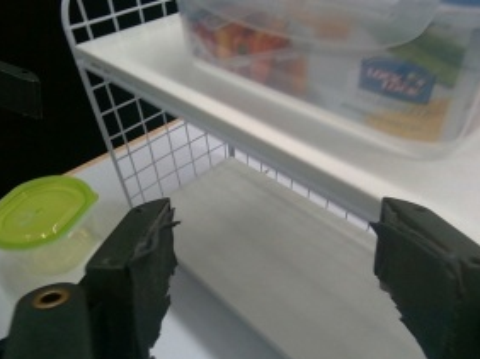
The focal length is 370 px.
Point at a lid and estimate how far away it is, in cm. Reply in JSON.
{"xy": [43, 208], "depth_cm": 37.2}
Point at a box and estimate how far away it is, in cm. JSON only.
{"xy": [411, 65], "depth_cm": 13.6}
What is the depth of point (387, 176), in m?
0.150
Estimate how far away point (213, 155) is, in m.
0.512
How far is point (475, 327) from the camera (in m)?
0.071
